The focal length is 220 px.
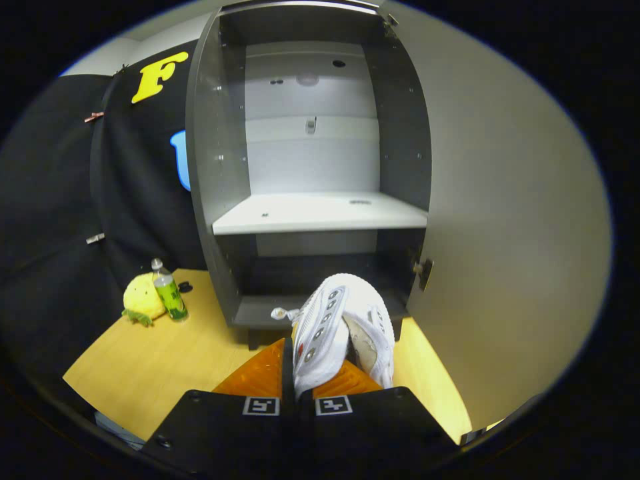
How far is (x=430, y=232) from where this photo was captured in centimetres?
32.5

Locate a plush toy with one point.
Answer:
[143, 300]

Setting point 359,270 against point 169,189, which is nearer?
point 359,270

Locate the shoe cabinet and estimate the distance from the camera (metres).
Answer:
(306, 167), 0.514 metres

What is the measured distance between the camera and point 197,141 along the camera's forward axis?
22.9cm

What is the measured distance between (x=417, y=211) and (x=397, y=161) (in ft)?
0.488

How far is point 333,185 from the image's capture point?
21.14 inches

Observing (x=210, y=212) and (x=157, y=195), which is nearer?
(x=210, y=212)

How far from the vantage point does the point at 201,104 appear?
217 mm

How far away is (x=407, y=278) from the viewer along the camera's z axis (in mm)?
434

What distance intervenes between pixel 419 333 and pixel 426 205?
35.2 centimetres

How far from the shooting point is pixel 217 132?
0.290 metres

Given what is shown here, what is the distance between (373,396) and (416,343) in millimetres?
467

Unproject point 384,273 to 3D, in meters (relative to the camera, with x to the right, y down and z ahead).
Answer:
(0.159, 0.091, 0.516)

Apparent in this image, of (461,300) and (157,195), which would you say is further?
(157,195)

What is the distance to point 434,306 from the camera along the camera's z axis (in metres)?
0.311

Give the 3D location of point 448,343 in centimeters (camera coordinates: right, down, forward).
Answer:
(20.3, 17.6, 25.7)

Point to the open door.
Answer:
(506, 233)

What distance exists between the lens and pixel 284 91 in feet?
1.390

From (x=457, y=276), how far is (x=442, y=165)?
184 mm
